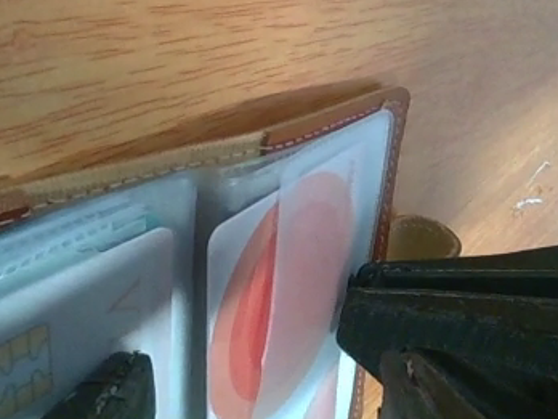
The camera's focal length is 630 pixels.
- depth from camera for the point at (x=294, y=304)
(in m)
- 0.129 metres
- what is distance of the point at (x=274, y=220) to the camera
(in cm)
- 11.6 centimetres
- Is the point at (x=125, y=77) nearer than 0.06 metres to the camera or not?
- No
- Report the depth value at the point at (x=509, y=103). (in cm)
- 23.1 centimetres
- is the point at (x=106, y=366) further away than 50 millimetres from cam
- Yes
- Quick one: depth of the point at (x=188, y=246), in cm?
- 10.2 centimetres
